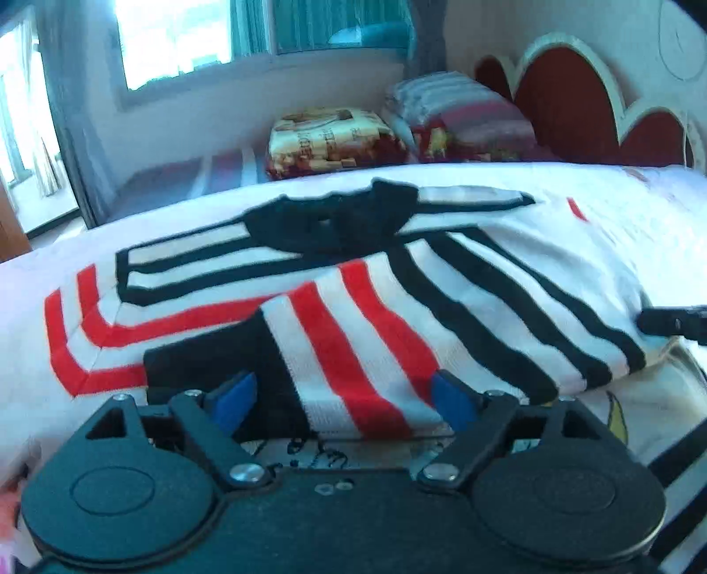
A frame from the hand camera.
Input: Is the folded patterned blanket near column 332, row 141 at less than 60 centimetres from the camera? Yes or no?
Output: No.
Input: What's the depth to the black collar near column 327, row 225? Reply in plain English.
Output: Somewhere near 25.7 centimetres.
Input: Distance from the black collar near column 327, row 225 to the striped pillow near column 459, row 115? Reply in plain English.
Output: They're about 112.9 centimetres apart.
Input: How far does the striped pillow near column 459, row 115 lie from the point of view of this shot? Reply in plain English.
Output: Approximately 106.4 centimetres.
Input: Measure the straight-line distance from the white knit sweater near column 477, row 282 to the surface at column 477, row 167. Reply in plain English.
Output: The distance is about 25.3 centimetres.
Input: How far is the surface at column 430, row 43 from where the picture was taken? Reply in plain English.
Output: The camera is 131.0 centimetres from the surface at column 430, row 43.
